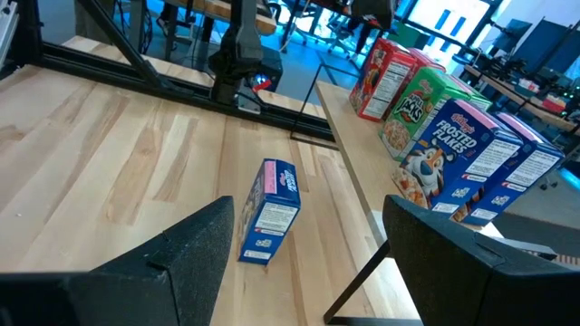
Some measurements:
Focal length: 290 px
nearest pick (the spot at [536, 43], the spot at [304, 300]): the spot at [304, 300]
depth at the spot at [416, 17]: 14 ft
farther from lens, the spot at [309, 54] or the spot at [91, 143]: the spot at [309, 54]
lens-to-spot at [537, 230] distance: 9 ft
